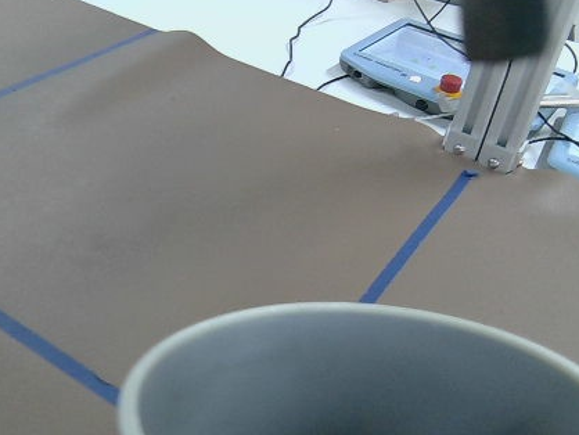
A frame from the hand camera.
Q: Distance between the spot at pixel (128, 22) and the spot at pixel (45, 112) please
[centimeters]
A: 22.5 centimeters
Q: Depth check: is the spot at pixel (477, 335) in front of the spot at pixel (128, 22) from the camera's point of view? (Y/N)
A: Y
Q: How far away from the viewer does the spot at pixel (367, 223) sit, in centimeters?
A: 49.9 centimeters
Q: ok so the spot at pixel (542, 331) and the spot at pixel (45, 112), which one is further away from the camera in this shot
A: The spot at pixel (45, 112)
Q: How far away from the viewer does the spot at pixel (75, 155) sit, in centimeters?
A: 52.8 centimeters
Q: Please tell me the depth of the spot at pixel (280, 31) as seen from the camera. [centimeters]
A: 105.9 centimeters
